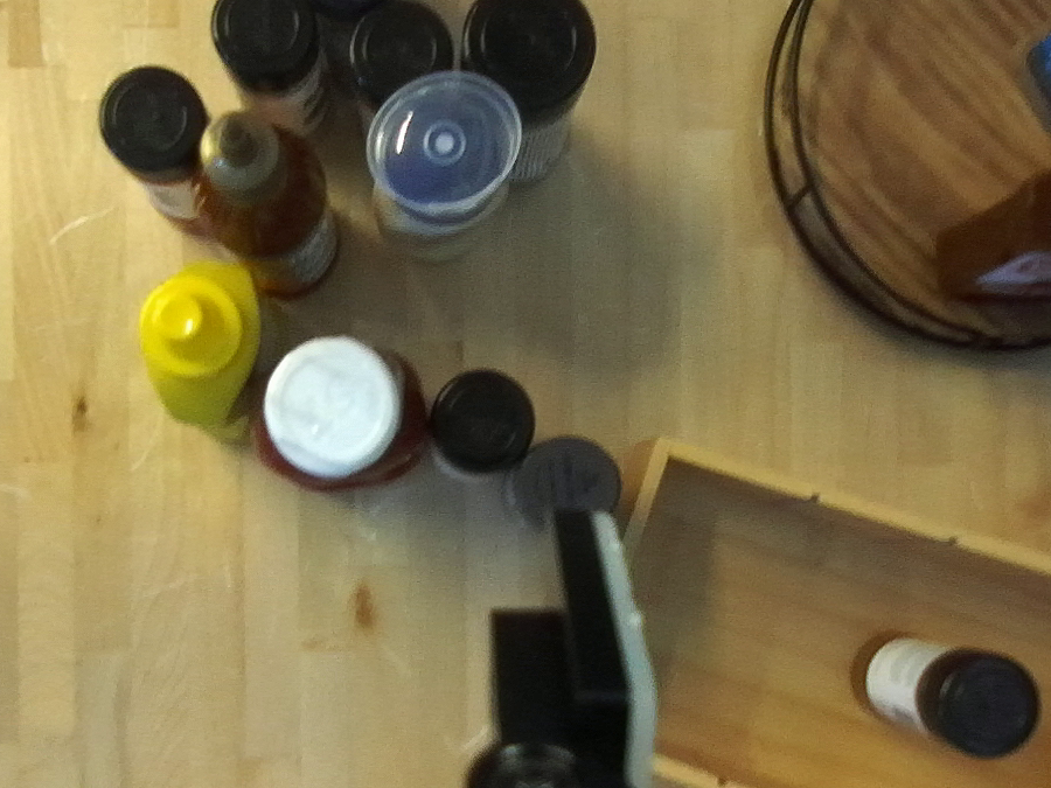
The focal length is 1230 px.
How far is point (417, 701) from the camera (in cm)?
62.6
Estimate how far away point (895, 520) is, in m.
0.543
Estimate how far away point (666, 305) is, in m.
0.629
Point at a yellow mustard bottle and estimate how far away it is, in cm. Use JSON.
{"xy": [197, 315], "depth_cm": 47.2}
